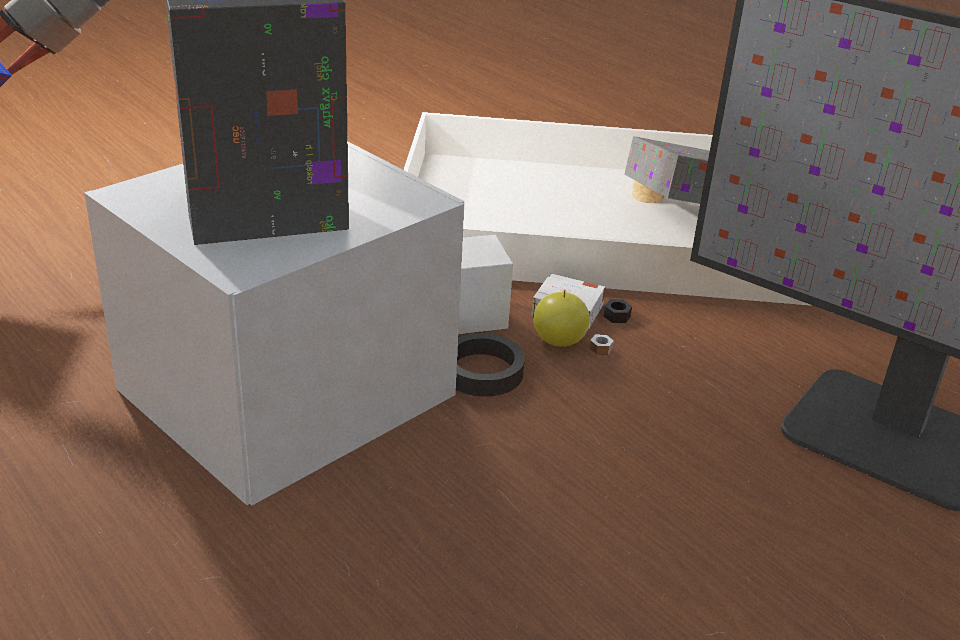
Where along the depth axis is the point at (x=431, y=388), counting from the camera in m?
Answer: The camera is 1.25 meters from the point at (x=431, y=388).
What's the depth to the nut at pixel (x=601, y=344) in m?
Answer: I'd say 1.37 meters.
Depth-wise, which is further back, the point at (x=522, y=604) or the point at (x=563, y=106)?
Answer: Looks like the point at (x=563, y=106).
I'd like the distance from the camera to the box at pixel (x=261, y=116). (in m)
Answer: Roughly 1.00 meters from the viewpoint.
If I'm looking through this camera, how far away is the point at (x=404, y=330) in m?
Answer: 1.17 meters or so.
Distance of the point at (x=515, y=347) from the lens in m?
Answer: 1.34 meters, roughly.
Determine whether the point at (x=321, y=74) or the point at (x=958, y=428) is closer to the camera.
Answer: The nearer one is the point at (x=321, y=74).
